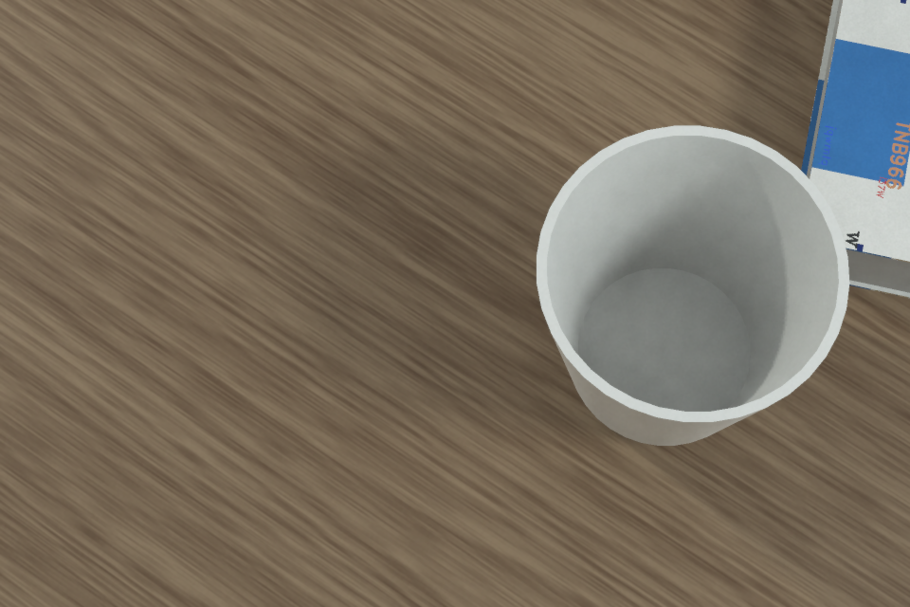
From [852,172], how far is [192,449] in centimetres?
22.7

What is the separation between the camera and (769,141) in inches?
24.55

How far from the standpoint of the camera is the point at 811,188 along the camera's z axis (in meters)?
0.528

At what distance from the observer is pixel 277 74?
0.633 meters

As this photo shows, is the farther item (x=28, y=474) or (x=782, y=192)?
(x=28, y=474)

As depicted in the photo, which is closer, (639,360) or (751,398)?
(751,398)

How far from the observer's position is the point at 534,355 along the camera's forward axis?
1.975 ft

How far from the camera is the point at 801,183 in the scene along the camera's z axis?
1.735 feet

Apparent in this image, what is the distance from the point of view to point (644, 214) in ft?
1.879

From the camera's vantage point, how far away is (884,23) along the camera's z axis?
60.1 centimetres

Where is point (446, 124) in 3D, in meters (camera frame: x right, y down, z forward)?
(-0.003, -0.060, 0.627)

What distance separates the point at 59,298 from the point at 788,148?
247 millimetres

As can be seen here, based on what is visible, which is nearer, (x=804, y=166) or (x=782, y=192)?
(x=782, y=192)

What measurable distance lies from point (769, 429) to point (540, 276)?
4.56 inches

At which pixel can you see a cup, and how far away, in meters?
(689, 281), 0.605 meters

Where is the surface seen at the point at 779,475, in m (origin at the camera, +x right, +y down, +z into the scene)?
(0.103, 0.055, 0.589)

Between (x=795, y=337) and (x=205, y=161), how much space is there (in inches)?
8.14

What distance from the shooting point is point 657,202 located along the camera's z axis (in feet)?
1.861
